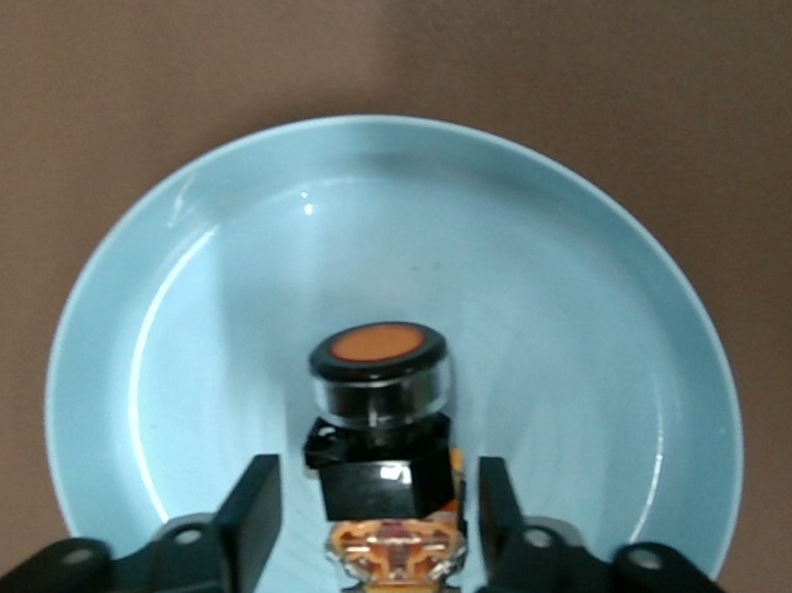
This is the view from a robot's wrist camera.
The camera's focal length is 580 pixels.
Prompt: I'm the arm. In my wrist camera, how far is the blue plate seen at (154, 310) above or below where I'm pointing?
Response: Up: 5.6 cm.

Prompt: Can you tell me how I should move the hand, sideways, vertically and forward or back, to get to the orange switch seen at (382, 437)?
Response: Right: 0.3 cm, then up: 2.8 cm, then back: 2.4 cm.

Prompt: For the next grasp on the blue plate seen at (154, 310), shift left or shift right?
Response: Left.

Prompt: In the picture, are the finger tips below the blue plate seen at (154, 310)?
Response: Yes.

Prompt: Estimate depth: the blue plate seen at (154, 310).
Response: 16.1 cm.

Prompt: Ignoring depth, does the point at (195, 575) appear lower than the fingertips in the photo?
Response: Yes.

